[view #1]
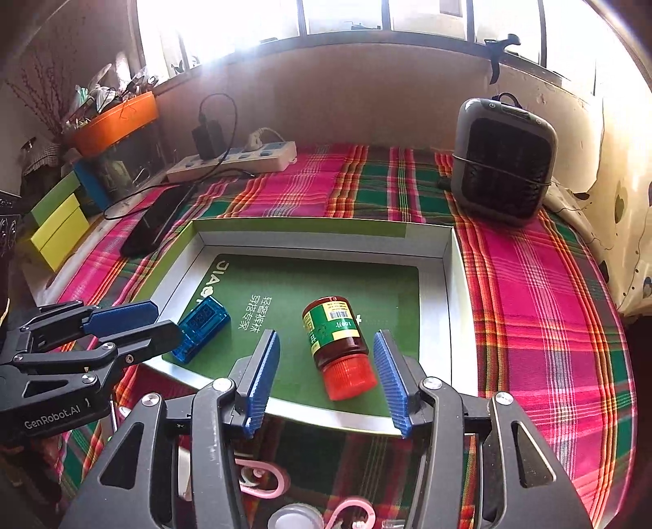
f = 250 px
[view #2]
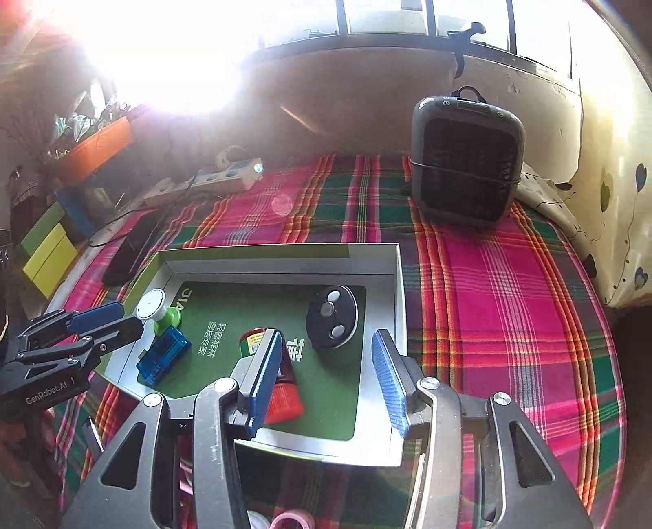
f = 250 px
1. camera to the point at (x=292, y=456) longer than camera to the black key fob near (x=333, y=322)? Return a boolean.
false
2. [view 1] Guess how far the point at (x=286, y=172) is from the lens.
0.353 meters
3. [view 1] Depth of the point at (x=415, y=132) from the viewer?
0.361 meters
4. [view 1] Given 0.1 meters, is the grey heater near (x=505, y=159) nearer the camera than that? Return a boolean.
false
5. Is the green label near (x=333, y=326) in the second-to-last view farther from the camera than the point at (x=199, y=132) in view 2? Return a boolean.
false
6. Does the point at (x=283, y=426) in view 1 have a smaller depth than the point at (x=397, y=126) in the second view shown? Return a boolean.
true
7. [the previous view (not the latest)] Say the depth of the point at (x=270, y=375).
0.097 meters
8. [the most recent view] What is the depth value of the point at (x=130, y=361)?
0.175 meters
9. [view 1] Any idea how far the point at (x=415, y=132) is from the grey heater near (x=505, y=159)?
0.218 meters
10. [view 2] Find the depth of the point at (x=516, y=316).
0.161 meters
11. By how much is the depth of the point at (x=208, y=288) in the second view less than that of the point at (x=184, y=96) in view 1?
0.160 meters
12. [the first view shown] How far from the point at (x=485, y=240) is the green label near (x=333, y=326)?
0.188 meters
